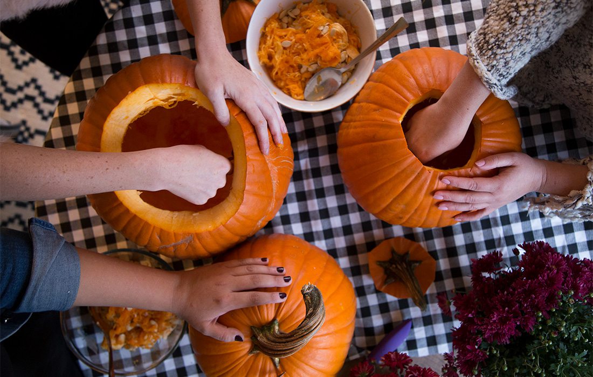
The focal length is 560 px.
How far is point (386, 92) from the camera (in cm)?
78.8
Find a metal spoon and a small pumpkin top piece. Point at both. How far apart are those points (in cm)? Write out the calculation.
Metal spoon: at (334, 75), depth: about 83.0 cm
Small pumpkin top piece: at (402, 269), depth: about 88.5 cm
Difference across the image: about 31.3 cm
Depth difference = 88.5 - 83.0 = 5.5 cm
Straight-line distance = sqrt(difference across the image^2 + depth difference^2) = sqrt(31.3^2 + 5.5^2) = 31.8 cm
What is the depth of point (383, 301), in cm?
92.3
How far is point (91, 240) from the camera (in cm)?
91.2
